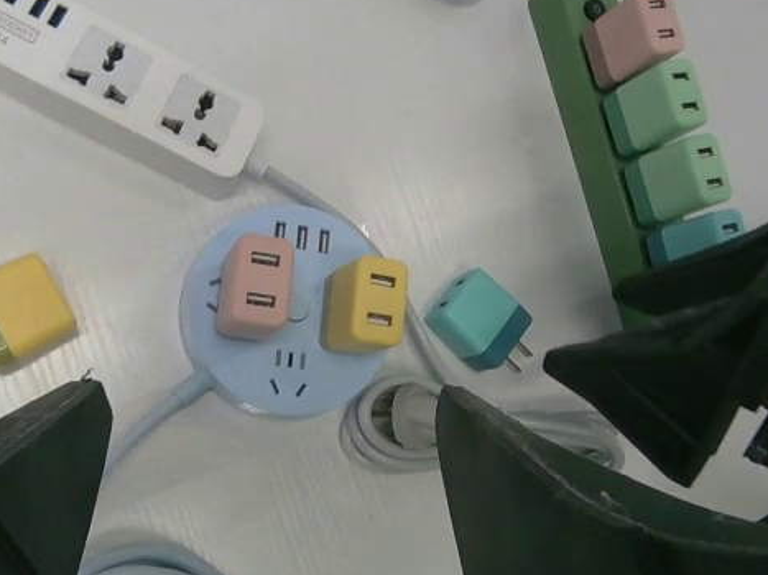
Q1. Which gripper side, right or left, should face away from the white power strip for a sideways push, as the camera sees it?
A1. right

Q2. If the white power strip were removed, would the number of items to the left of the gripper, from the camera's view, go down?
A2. yes

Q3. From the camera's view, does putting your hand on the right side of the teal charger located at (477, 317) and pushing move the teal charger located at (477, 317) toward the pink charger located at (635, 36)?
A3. no

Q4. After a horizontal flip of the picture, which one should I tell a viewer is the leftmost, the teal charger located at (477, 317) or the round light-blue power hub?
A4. the teal charger

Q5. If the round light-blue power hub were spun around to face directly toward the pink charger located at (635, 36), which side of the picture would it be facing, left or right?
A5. right

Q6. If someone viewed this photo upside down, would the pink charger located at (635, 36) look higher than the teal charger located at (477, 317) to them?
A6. no

